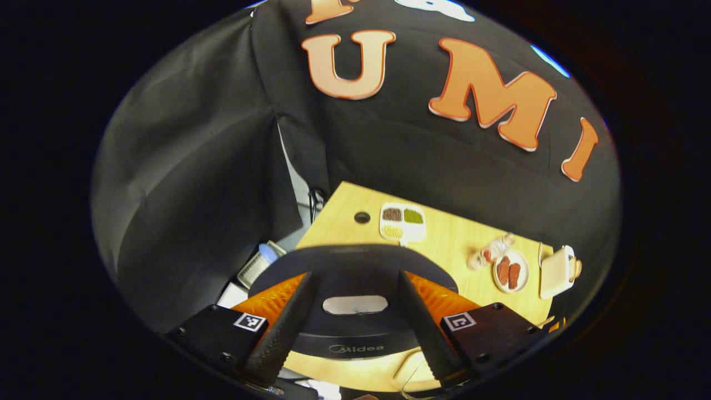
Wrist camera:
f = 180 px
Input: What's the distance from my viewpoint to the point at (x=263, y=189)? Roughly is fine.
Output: 895mm.
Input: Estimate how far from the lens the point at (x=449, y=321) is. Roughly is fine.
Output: 61mm.
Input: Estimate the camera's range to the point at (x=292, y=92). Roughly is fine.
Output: 577mm.
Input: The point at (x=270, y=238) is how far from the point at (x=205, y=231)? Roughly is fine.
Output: 637mm.
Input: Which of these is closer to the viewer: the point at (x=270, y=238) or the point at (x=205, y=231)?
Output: The point at (x=205, y=231).
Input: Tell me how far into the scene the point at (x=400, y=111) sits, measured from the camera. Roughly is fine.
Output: 443mm.
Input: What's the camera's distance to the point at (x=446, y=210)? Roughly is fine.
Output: 643mm.
